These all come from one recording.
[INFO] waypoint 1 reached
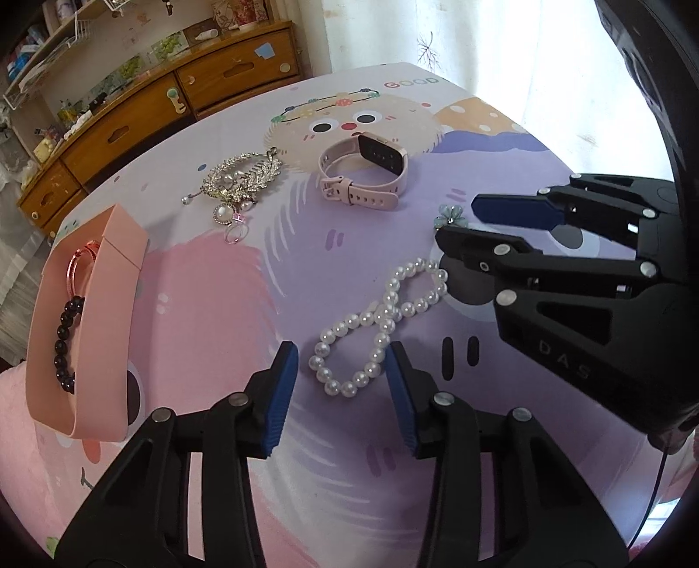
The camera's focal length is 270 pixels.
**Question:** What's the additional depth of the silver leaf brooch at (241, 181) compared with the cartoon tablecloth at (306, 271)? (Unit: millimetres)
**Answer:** about 47 mm

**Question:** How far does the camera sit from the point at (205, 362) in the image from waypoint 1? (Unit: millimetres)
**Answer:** about 137 mm

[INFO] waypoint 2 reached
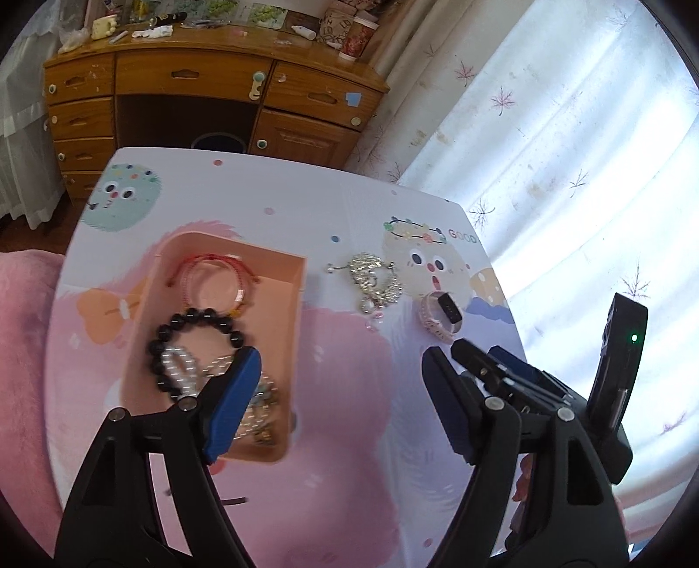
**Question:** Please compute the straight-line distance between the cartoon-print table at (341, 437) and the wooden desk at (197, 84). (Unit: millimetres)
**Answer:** about 855 mm

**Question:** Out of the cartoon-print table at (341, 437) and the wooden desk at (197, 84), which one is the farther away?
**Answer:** the wooden desk

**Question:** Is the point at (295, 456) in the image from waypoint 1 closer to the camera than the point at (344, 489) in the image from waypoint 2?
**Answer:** yes

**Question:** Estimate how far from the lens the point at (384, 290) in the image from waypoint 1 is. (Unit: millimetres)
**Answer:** about 147 mm

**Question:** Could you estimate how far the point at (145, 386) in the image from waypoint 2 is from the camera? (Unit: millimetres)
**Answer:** about 157 mm

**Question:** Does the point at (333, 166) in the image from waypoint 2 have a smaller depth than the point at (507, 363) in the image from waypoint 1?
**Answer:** no

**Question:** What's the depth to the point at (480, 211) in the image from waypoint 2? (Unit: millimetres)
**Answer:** about 507 mm

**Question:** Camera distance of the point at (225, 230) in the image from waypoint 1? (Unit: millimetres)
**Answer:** about 184 mm

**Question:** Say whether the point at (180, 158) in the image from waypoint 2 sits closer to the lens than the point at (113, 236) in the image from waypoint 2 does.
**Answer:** no

